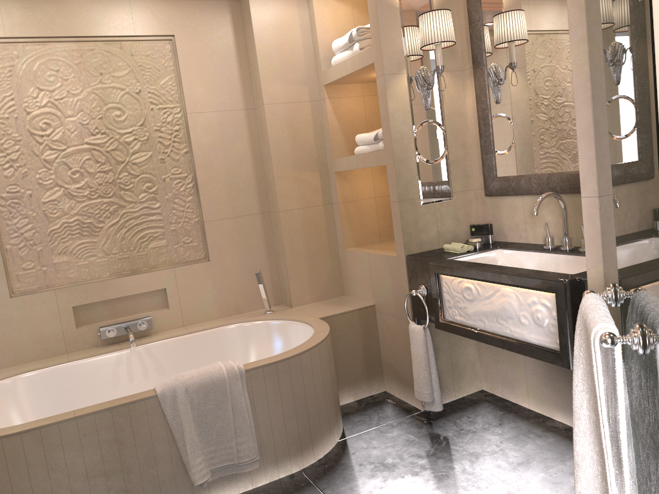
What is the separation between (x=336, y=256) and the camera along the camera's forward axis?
144 inches

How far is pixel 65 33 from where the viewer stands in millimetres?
3031

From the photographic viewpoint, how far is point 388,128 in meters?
2.90

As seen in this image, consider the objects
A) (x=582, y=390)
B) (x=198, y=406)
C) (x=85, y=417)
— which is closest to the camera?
(x=582, y=390)

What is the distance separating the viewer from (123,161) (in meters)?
3.22

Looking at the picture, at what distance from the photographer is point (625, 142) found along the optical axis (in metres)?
1.60

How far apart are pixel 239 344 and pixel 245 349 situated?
0.05 m

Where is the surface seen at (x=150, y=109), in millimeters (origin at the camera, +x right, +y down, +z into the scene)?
(-1022, -786, 3267)

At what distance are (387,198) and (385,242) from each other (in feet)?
0.93

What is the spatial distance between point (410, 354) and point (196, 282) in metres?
1.33

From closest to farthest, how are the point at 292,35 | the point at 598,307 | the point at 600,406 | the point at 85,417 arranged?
the point at 600,406, the point at 598,307, the point at 85,417, the point at 292,35

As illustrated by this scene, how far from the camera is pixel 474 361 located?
126 inches

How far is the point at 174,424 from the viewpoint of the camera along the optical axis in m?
2.30

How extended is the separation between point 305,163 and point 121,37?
4.09 feet

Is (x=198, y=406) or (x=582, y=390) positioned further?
(x=198, y=406)

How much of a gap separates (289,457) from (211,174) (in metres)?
1.70

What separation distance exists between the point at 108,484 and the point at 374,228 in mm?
2118

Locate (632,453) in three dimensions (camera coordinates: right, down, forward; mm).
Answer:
(692, 472, 1305)

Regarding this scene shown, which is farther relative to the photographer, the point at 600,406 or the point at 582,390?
the point at 582,390

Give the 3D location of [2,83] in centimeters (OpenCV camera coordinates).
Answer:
(-168, -84, 294)

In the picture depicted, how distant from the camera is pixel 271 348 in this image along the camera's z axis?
3.30m

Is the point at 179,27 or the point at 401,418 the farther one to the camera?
the point at 179,27

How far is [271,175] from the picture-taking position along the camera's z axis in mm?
3467
